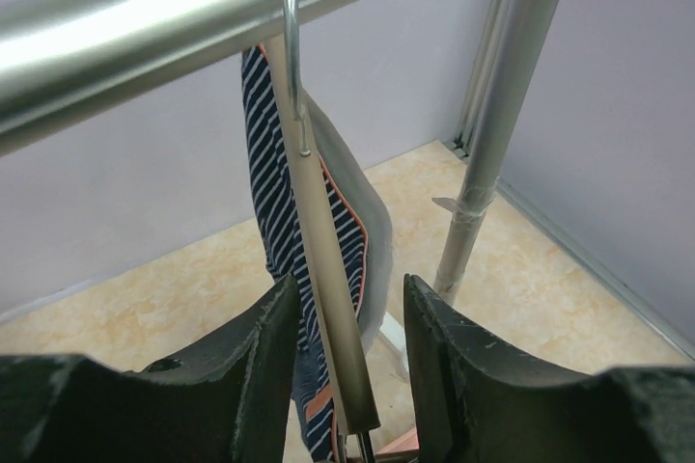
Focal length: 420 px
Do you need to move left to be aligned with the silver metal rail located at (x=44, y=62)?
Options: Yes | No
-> Yes
